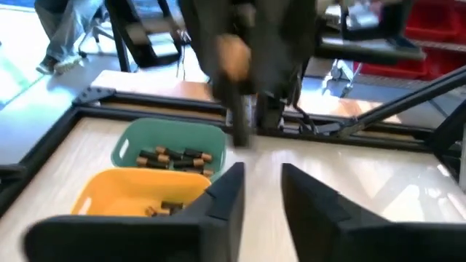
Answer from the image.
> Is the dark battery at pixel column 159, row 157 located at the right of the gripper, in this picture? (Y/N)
N
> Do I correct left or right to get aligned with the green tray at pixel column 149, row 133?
left
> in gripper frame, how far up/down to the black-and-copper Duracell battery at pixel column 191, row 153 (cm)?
down 11.1 cm
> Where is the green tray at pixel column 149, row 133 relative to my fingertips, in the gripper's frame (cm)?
left 15.3 cm, down 7.8 cm, forward 26.9 cm
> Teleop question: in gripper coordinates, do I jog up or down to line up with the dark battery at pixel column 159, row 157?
down
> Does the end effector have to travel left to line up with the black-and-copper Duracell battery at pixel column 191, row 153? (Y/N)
Y
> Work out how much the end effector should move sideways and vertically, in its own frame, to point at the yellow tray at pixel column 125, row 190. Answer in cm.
left 16.2 cm, down 12.9 cm
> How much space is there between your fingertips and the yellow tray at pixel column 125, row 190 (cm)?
27.5 cm
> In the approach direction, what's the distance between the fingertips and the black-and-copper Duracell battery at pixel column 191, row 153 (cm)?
26.4 cm
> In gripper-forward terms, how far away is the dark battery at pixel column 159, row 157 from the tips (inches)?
9.8 in
